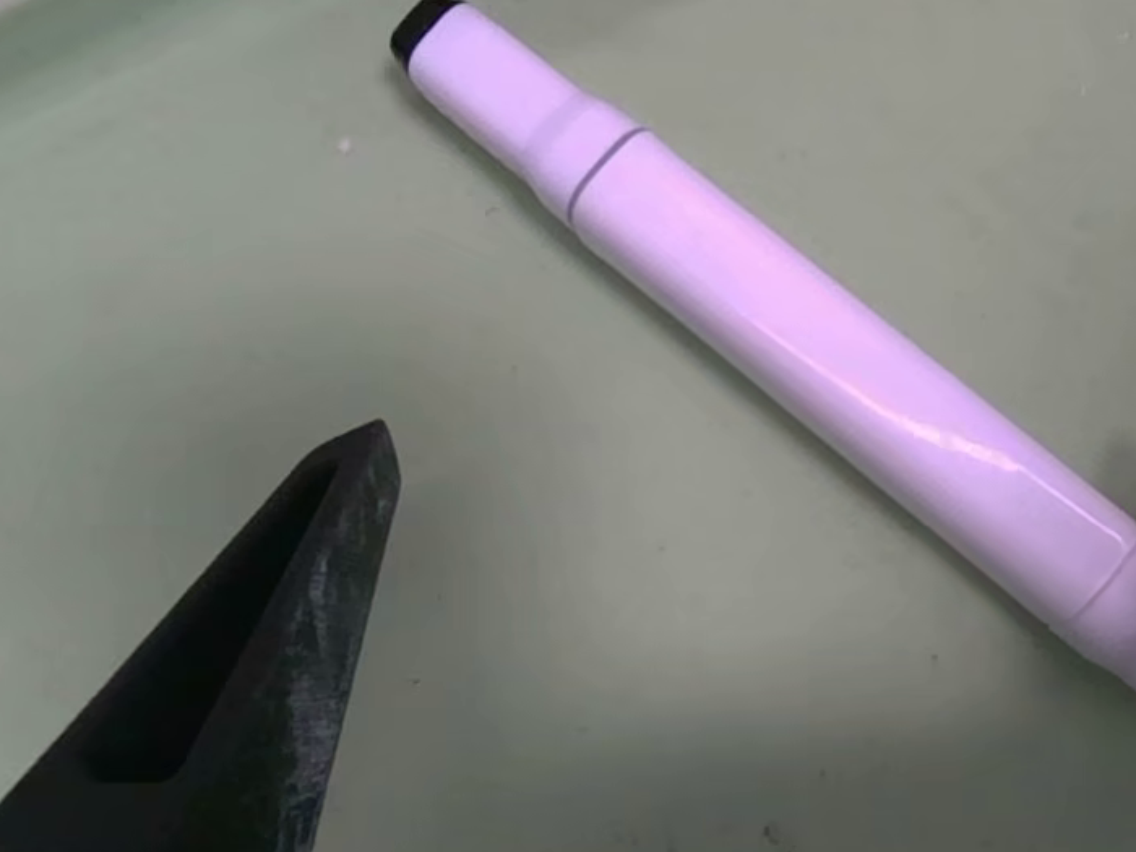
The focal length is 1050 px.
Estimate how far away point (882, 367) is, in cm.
12.5
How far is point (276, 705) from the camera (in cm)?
8.4
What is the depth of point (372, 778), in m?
0.135
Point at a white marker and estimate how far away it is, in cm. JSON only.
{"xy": [998, 497], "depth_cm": 12.2}
